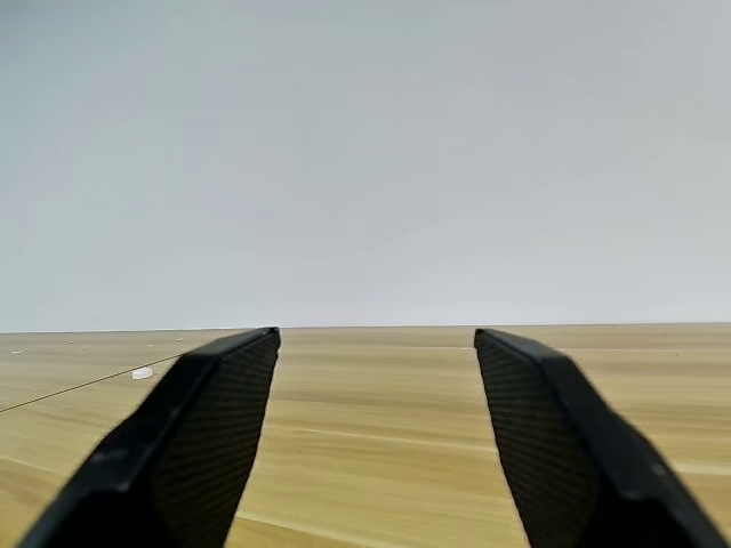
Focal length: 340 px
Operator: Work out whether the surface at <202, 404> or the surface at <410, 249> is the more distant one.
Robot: surface at <410, 249>
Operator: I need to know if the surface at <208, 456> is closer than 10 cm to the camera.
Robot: Yes
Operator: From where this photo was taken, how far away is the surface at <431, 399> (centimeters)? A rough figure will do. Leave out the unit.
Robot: 36
